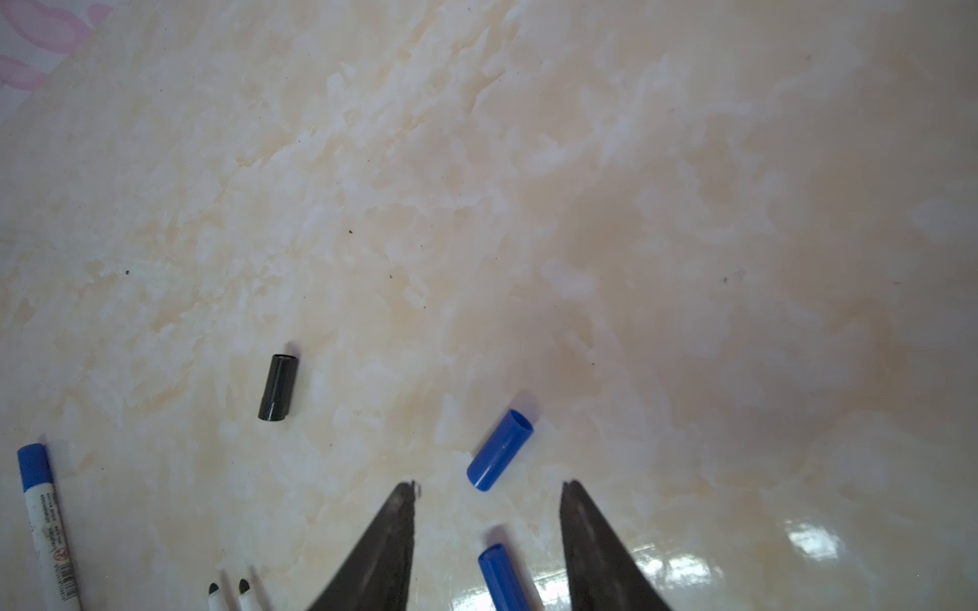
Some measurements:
[INFO] end effector lateral offset to the black cap at [280, 383] (centimetres): 11.6 to the left
[INFO] the blue pen cap at [514, 429] horizontal offset from tool tip (centimetres): 1.4 to the right
[INFO] sensor-to-blue pen cap at [514, 429] distance (centimetres): 14.9
[INFO] the black cap at [280, 383] forward separation from the jaw tips along the gripper's pointing direction (centimetres): 9.7
